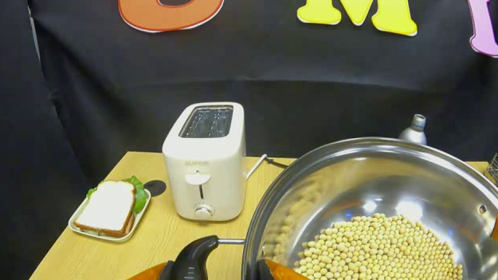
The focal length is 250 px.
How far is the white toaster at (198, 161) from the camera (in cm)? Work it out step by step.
True span ≈ 11.5 cm
Edge pixels: (165, 162), (243, 161)
Apparent span = √((243 − 165)² + (162 − 161)²) = 78 px
Distance = focal length × true span / apparent span = 250 × 11.5 / 78 = 36.9 cm
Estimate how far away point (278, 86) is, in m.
0.611
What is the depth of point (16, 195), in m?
0.513
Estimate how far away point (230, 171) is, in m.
0.372
